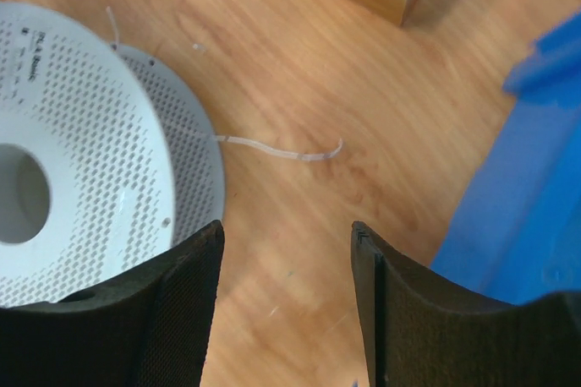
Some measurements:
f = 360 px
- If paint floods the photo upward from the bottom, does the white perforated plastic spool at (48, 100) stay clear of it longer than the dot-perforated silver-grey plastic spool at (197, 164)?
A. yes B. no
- A.
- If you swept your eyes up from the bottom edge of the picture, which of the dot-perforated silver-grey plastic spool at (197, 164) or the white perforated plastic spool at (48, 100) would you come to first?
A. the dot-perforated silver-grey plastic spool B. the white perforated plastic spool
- A.
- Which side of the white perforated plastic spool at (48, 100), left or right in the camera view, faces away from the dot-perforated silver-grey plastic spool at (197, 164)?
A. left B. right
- A.
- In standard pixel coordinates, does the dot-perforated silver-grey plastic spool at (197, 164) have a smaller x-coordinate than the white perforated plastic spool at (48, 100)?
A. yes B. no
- B.
